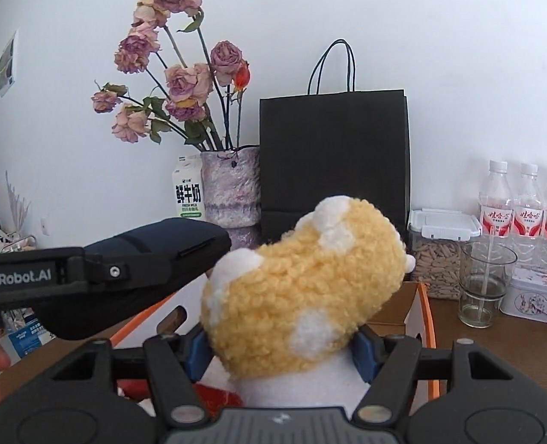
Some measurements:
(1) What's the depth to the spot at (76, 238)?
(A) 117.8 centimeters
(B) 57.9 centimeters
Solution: A
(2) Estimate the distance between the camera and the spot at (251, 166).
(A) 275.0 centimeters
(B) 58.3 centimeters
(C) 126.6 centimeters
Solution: B
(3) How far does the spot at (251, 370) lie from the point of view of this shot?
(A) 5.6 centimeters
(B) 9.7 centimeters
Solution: B
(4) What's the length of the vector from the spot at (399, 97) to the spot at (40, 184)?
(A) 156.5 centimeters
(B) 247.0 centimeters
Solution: A
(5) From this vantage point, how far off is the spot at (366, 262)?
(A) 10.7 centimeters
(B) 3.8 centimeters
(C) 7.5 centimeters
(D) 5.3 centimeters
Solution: A
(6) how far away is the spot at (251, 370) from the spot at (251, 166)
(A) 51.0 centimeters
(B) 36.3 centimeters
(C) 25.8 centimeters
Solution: A
